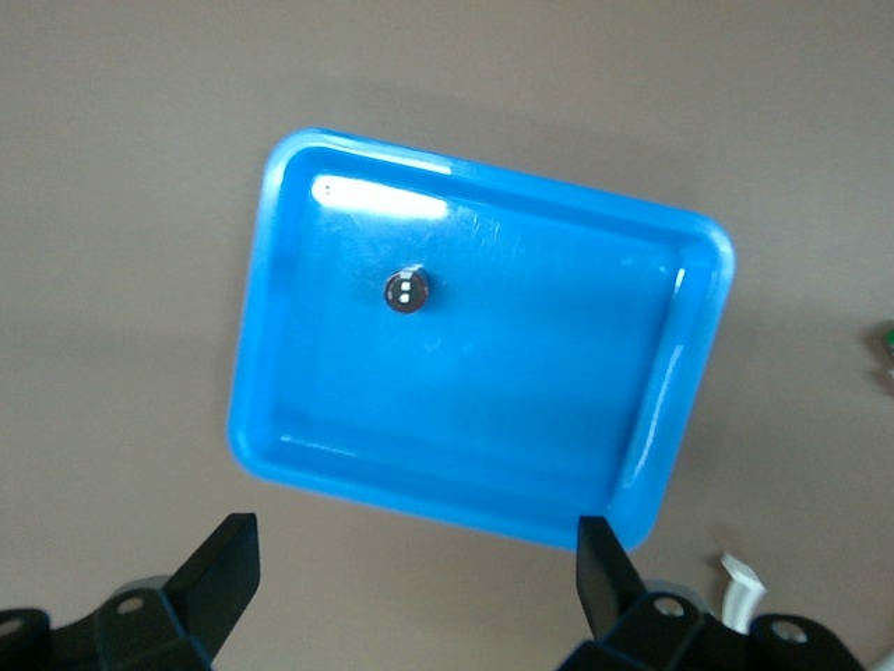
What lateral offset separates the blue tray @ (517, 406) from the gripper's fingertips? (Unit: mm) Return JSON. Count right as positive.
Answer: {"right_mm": 62}
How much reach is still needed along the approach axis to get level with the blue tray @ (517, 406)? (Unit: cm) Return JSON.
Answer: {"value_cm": 26.5}
